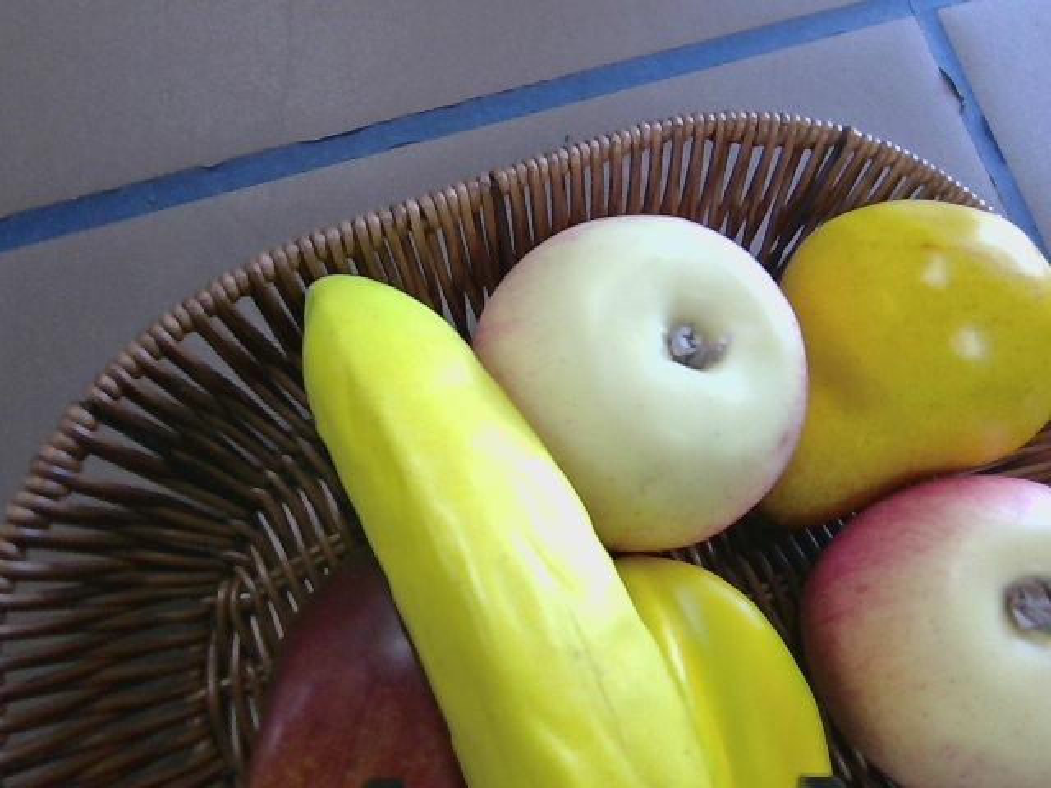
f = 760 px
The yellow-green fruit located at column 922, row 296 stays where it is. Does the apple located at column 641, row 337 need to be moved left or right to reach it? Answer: right
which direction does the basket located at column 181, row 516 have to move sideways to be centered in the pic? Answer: right
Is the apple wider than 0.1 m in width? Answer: no
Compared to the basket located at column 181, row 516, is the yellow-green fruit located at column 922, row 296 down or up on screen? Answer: up
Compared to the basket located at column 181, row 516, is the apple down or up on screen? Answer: up
